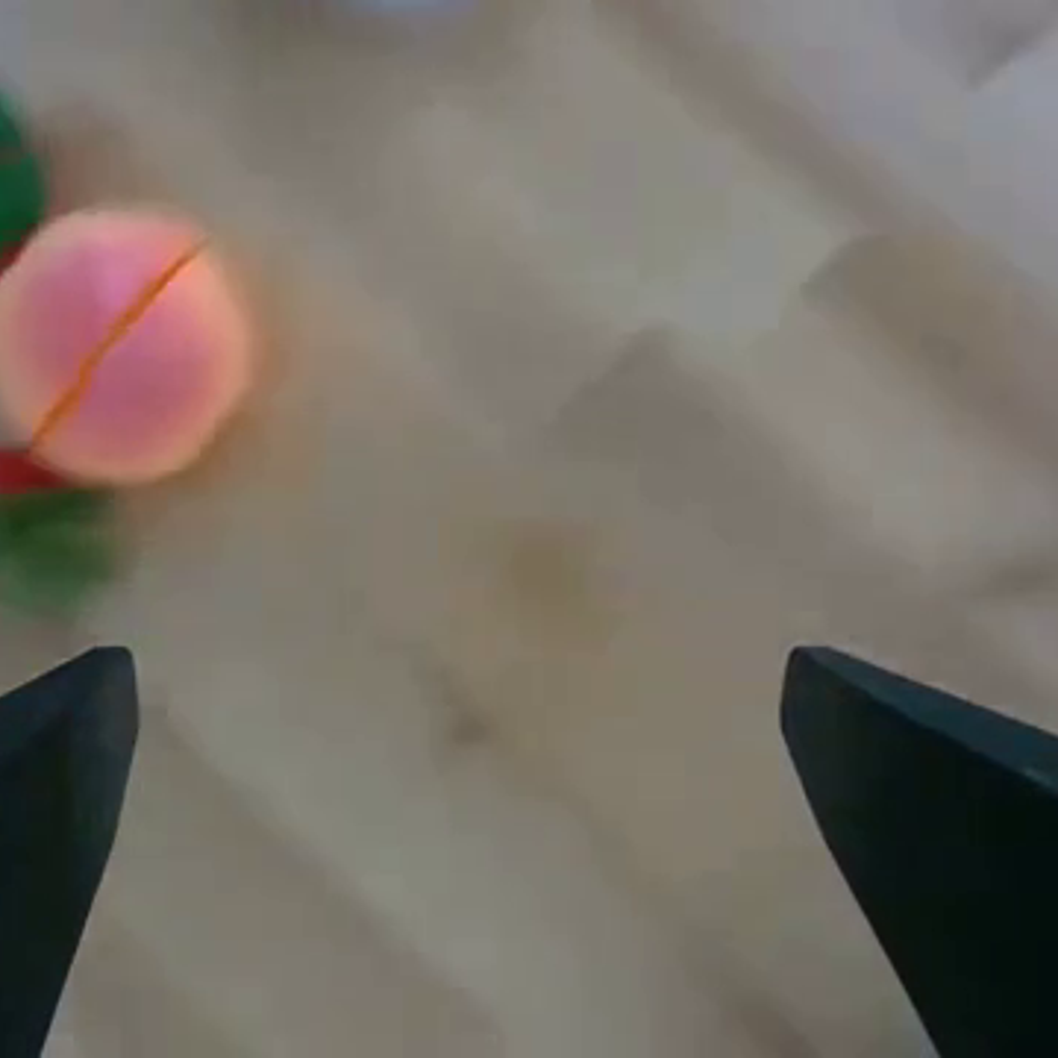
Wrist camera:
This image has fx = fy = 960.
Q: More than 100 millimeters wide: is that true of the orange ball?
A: no
